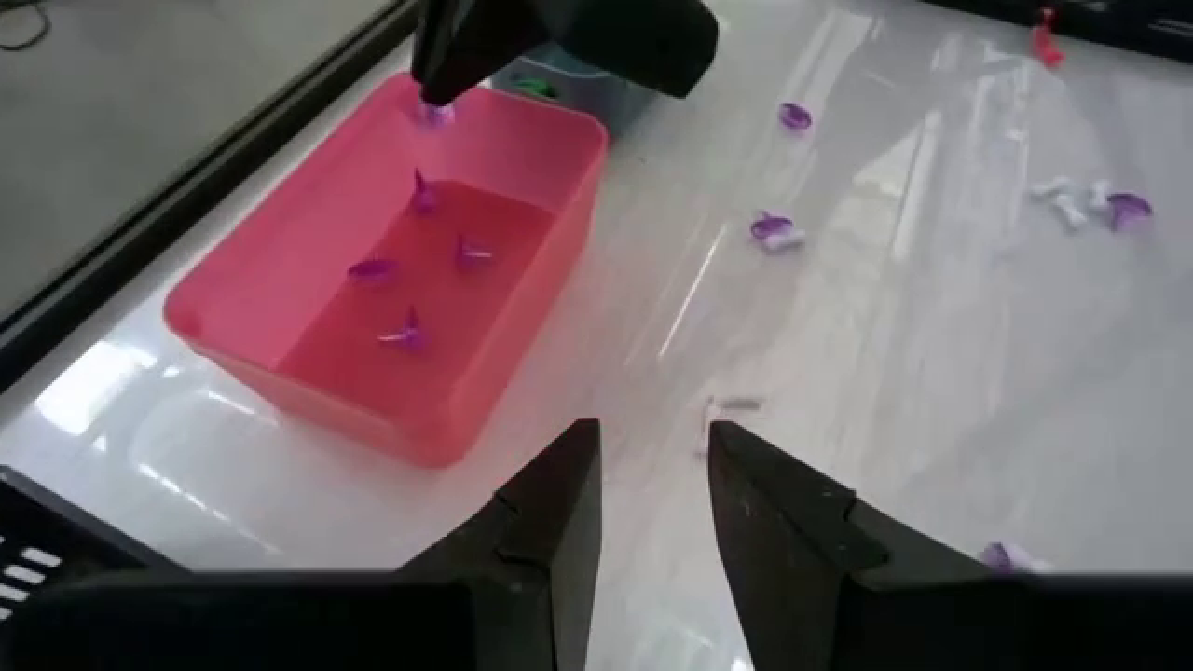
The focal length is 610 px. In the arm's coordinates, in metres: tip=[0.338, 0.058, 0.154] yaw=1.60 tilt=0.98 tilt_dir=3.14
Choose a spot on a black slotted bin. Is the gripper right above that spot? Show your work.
Black slotted bin: pixel (60, 547)
Where the gripper would land: (611, 623)
Error right in the picture ≈ -0.213 m
Error up in the picture ≈ 0.021 m
Picture right, in the arm's axes = (cos(yaw), sin(yaw)) = (cos(1.60), sin(1.60)) = (-0.029, 1.000)
Picture up, in the arm's axes = (-sin(yaw), cos(yaw)) = (-1.000, -0.029)
Move = error right × picture right + error up × picture up = -0.213 × (-0.029, 1.000) + 0.021 × (-1.000, -0.029) = (-0.015, -0.214) m
New position = tip + move = (0.338, 0.058) + (-0.015, -0.214) = (0.323, -0.156) m
Distance to move = √((-0.015)² + (-0.214)²) = 0.215 m
Lined up (within 0.02 m)? 0.215 ≥ 0.02, so no
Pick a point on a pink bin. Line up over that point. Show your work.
Pink bin: pixel (271, 310)
Where the gripper would land: (611, 623)
Error right in the picture ≈ -0.160 m
Error up in the picture ≈ 0.128 m
Picture right, in the arm's axes = (cos(yaw), sin(yaw)) = (cos(1.60), sin(1.60)) = (-0.029, 1.000)
Picture up, in the arm's axes = (-sin(yaw), cos(yaw)) = (-1.000, -0.029)
Move = error right × picture right + error up × picture up = -0.160 × (-0.029, 1.000) + 0.128 × (-1.000, -0.029) = (-0.123, -0.164) m
New position = tip + move = (0.338, 0.058) + (-0.123, -0.164) = (0.215, -0.106) m
Distance to move = √((-0.123)² + (-0.164)²) = 0.205 m
Lined up to begin with (within 0.02 m)? 0.205 ≥ 0.02, so no
